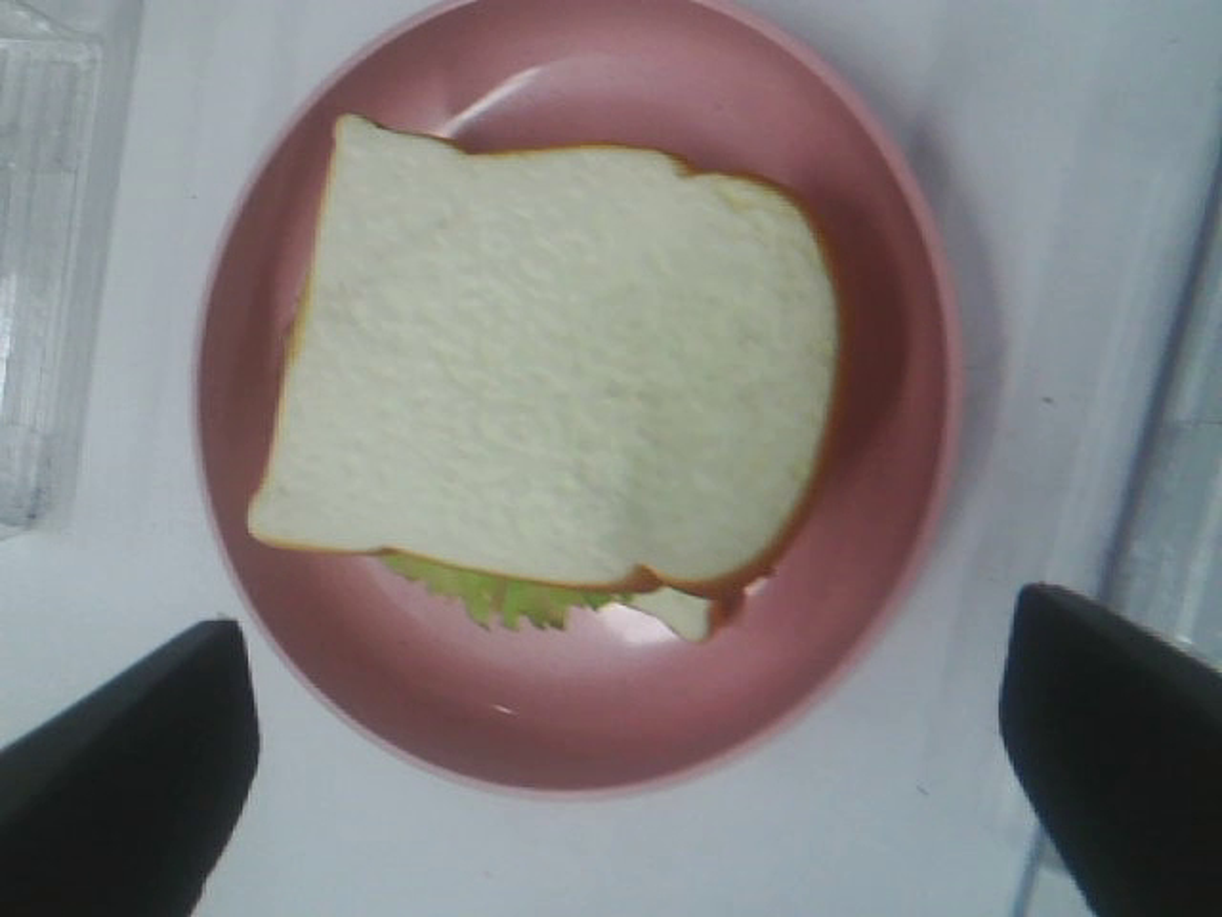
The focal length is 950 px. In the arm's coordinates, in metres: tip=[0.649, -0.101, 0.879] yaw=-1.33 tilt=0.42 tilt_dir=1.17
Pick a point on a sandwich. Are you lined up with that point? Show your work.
Sandwich: pixel (554, 365)
Where the gripper would land: (746, 518)
Gap right in the image ≈ -0.047 m
Gap up in the image ≈ 0.032 m
Image right, in the arm's axes = (cos(yaw), sin(yaw)) = (cos(-1.33), sin(-1.33)) = (0.238, -0.971)
Image up, in the arm's axes = (-sin(yaw), cos(yaw)) = (0.971, 0.238)
Move = gap right · image right + gap up · image up = -0.047 · (0.238, -0.971) + 0.032 · (0.971, 0.238) = (0.020, 0.053) m
Target = tip + move = (0.649, -0.101) + (0.020, 0.053) = (0.669, -0.048) m
Distance to move = √(0.020² + 0.053²) = 0.057 m
Lined up (within 0.02 m)? 0.057 ≥ 0.02, so no
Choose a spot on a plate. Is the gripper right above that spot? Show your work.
Plate: pixel (881, 575)
Where the gripper would land: (746, 518)
Gap right in the image ≈ 0.028 m
Gap up in the image ≈ -0.015 m
Image right, in the arm's axes = (cos(yaw), sin(yaw)) = (cos(-1.33), sin(-1.33)) = (0.238, -0.971)
Image up, in the arm's axes = (-sin(yaw), cos(yaw)) = (0.971, 0.238)
Move = gap right · image right + gap up · image up = 0.028 · (0.238, -0.971) + (-0.015) · (0.971, 0.238) = (-0.008, -0.031) m
Target = tip + move = (0.649, -0.101) + (-0.008, -0.031) = (0.641, -0.132) m
Distance to move = √((-0.008)² + (-0.031)²) = 0.032 m
Lined up (within 0.02 m)? 0.032 ≥ 0.02, so no
